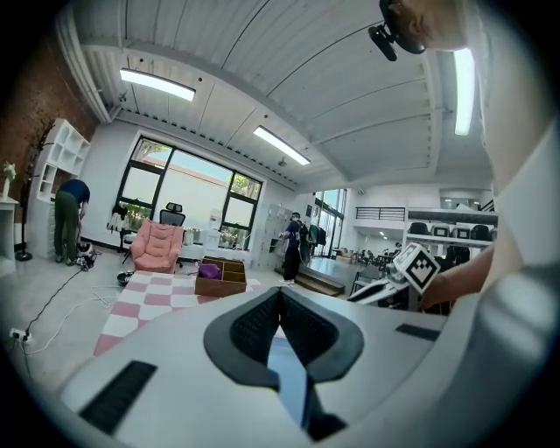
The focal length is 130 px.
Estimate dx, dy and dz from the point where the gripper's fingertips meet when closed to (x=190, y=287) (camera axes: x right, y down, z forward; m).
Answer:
(-0.370, 0.209, 0.341)

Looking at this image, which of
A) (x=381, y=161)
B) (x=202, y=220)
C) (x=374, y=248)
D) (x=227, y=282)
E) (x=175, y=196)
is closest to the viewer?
(x=227, y=282)

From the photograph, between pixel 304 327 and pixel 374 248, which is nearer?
pixel 304 327

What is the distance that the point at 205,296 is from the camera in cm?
43.0

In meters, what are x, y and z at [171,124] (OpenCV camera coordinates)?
(-2.422, -2.222, 2.052)

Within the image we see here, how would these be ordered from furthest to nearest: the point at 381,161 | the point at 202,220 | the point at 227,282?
1. the point at 202,220
2. the point at 381,161
3. the point at 227,282

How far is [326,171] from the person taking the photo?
324.1 cm

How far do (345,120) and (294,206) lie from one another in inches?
127.94

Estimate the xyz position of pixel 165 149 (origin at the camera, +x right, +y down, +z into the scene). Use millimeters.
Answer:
(-2730, -1795, 2361)

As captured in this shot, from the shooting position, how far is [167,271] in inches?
50.34

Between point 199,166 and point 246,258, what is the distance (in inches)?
108.05

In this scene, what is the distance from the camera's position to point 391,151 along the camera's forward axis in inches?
72.70

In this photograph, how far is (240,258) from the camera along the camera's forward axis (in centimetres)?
336.0

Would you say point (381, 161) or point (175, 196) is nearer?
point (381, 161)

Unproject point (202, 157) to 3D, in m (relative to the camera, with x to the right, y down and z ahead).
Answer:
(-1.992, -1.734, 2.966)

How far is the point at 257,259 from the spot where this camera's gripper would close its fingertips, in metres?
3.51

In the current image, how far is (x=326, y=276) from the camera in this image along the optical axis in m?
3.08

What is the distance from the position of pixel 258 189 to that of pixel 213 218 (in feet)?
5.92

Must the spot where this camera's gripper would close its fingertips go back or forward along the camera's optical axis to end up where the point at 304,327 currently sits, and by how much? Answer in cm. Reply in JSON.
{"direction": "back", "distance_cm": 2.8}

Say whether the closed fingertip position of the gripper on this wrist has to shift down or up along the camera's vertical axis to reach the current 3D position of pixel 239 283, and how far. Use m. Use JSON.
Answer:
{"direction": "down", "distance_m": 0.183}

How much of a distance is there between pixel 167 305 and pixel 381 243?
20.822ft

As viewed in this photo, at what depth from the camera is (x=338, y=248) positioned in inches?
209.72

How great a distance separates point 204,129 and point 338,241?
5.86 m

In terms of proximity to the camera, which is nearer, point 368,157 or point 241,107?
point 241,107

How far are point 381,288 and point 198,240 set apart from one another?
3.74m

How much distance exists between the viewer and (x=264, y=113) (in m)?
1.79

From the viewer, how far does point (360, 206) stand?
193.79 inches
